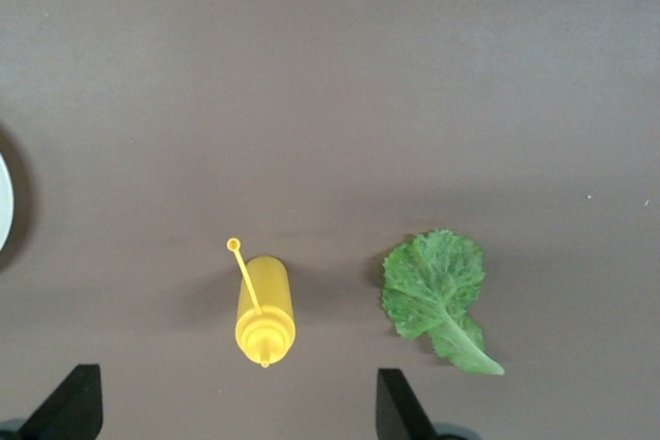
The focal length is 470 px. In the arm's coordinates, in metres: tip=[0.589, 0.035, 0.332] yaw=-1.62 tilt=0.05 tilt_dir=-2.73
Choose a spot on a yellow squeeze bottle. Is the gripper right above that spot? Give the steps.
Yellow squeeze bottle: at (264, 317)
Spot straight below the gripper: (253, 214)
Error right in the image ≈ 0.010 m
Error up in the image ≈ -0.057 m
Image right, in the arm's axes = (cos(yaw), sin(yaw)) = (cos(-1.62), sin(-1.62)) = (-0.049, -0.999)
Image up, in the arm's axes = (-sin(yaw), cos(yaw)) = (0.999, -0.049)
Move = error right · image right + error up · image up = 0.010 · (-0.049, -0.999) + (-0.057) · (0.999, -0.049) = (-0.057, -0.007) m
Target = tip + move = (0.589, 0.035) + (-0.057, -0.007) = (0.532, 0.028) m
Distance to move = √((-0.057)² + (-0.007)²) = 0.057 m
Lined up (within 0.02 m)? 0.057 ≥ 0.02, so no
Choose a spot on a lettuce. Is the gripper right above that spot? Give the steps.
Lettuce: at (434, 275)
Spot straight below the gripper: (253, 214)
Error right in the image ≈ 0.188 m
Error up in the image ≈ -0.066 m
Image right, in the arm's axes = (cos(yaw), sin(yaw)) = (cos(-1.62), sin(-1.62)) = (-0.049, -0.999)
Image up, in the arm's axes = (-sin(yaw), cos(yaw)) = (0.999, -0.049)
Move = error right · image right + error up · image up = 0.188 · (-0.049, -0.999) + (-0.066) · (0.999, -0.049) = (-0.075, -0.185) m
Target = tip + move = (0.589, 0.035) + (-0.075, -0.185) = (0.514, -0.150) m
Distance to move = √((-0.075)² + (-0.185)²) = 0.200 m
Lined up (within 0.02 m)? 0.200 ≥ 0.02, so no
